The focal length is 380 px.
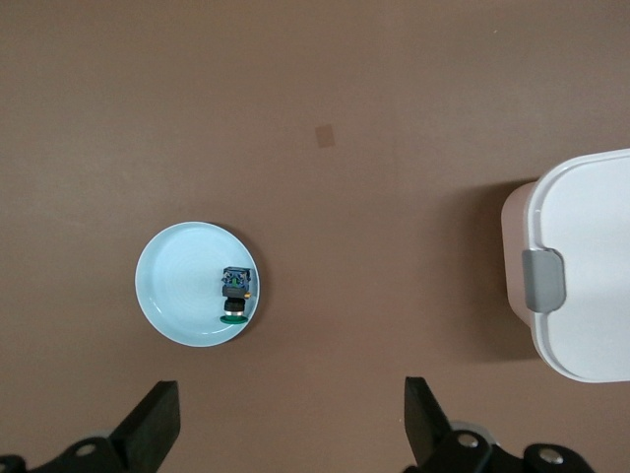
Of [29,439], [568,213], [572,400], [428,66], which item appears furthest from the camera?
[29,439]

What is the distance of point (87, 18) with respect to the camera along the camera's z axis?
534 mm

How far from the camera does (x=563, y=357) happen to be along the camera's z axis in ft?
1.277

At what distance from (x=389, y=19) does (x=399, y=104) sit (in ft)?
0.372

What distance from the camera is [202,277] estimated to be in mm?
565

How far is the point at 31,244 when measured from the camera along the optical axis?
1.896 ft

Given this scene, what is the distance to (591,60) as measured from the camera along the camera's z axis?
0.499m

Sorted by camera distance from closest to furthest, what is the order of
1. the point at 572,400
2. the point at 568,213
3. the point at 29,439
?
1. the point at 568,213
2. the point at 572,400
3. the point at 29,439

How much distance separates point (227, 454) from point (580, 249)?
1.851ft

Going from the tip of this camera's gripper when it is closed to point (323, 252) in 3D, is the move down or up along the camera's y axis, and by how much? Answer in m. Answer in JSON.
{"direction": "up", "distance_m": 0.045}

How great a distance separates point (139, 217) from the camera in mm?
562

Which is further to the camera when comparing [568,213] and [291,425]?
[291,425]

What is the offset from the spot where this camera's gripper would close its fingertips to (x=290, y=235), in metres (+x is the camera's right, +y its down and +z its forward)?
(-0.029, -0.070, 0.386)

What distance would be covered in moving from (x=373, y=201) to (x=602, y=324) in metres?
0.296

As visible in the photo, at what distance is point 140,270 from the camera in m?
0.556

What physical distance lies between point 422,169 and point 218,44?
0.333 m

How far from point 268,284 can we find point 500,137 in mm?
384

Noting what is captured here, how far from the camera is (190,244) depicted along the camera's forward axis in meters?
0.560

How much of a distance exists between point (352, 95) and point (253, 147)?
156mm

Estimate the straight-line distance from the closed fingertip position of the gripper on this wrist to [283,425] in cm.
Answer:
47.7

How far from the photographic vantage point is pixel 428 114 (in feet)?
1.704

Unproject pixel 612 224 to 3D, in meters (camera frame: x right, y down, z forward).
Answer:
(0.289, -0.016, 0.370)

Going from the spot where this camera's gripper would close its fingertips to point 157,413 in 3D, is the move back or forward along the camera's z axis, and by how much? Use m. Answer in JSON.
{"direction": "back", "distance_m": 0.035}

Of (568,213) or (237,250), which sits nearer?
(568,213)

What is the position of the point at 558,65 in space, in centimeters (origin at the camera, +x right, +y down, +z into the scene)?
(31.9, -23.3, 50.2)

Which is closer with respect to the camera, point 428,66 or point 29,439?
point 428,66

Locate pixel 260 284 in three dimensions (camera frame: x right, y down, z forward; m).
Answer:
(-0.085, 0.064, 0.561)
